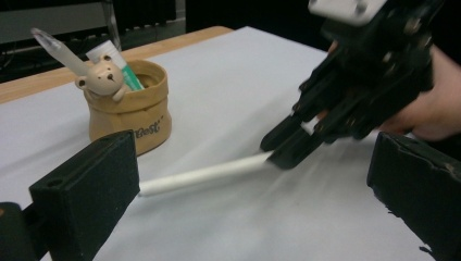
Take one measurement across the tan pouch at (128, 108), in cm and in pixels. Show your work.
Real size ≈ 6.8 cm
Endpoints: (91, 112), (166, 104)
Size in the image = sqrt((166 - 91)^2 + (112 - 104)^2) = 75 px
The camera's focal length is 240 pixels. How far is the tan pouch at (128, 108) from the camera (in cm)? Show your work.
Depth = focal length * real size / size in the image = 240 * 6.8 / 75 = 21.8 cm
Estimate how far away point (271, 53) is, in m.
0.516
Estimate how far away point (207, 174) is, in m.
0.187
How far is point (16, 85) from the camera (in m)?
0.362
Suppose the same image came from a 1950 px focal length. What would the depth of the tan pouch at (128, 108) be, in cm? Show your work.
Depth = focal length * real size / size in the image = 1950 * 6.8 / 75 = 176.8 cm
